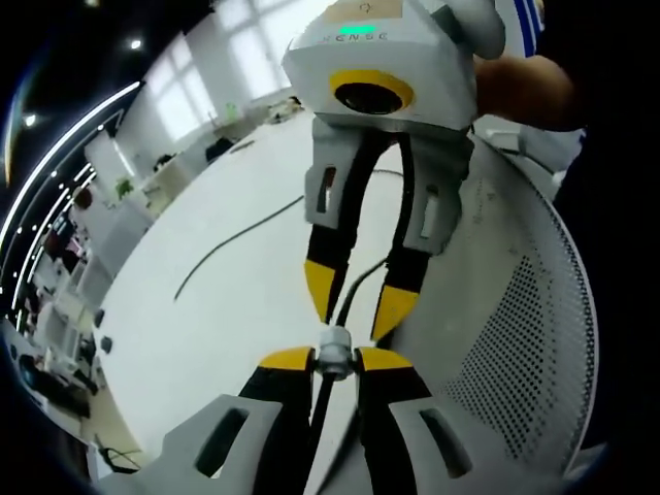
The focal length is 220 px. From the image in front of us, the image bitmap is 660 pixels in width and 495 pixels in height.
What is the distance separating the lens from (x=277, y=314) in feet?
1.14

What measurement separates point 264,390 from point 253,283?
370 millimetres

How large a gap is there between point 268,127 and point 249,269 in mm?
1314

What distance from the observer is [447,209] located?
0.294 ft

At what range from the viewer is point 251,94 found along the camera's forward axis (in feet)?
6.82

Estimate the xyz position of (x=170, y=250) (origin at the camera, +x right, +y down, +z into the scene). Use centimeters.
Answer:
(-56.2, 0.3, 60.4)

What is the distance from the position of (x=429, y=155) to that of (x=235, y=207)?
2.160 feet

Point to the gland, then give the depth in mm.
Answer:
[332, 354], 104 mm

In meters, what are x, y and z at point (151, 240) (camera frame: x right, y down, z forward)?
(-0.818, -0.037, 0.729)

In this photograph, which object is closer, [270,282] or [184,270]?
[270,282]

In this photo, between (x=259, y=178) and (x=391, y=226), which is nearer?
(x=391, y=226)

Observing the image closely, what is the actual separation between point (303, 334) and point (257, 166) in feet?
2.44

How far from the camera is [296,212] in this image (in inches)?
20.40

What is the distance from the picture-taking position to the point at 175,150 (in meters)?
2.92

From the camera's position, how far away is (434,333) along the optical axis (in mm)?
250

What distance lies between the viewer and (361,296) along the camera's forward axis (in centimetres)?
32.9

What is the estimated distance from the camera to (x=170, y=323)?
39.1 centimetres

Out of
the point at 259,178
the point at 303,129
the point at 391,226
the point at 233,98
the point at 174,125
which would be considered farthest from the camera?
the point at 174,125
